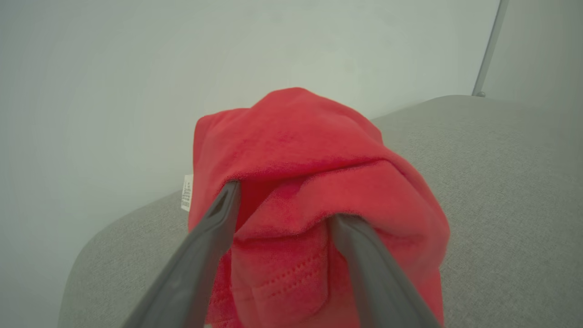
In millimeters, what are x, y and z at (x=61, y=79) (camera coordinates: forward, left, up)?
(264, 294, 130)

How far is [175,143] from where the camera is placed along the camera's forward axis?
0.38m

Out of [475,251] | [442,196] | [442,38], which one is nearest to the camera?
[475,251]

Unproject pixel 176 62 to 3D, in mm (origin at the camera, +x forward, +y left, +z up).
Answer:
(321, 170, 175)

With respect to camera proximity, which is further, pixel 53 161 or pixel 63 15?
pixel 53 161

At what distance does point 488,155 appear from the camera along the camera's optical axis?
273 millimetres

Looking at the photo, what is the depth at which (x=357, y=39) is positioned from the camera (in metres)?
0.41

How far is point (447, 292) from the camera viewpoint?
15.4 cm

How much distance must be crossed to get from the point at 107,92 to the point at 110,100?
0.01m

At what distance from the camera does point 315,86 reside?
423mm

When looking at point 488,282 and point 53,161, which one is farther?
point 53,161

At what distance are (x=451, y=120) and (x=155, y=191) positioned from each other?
527mm

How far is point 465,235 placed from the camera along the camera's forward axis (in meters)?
0.19

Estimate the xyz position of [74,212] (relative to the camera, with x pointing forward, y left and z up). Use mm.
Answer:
(346, 355, -50)

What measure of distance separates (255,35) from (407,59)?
33.9cm

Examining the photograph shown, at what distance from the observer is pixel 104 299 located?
0.18 m

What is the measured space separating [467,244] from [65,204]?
52.8cm

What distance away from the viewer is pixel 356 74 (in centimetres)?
44.5

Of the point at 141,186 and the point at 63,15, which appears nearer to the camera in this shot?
the point at 63,15

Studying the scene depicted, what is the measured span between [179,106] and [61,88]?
0.472ft

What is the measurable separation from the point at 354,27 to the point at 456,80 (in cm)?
39.8

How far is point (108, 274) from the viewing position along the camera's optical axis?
8.00 inches

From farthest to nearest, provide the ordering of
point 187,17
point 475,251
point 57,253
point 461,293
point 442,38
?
point 442,38 > point 57,253 > point 187,17 > point 475,251 > point 461,293
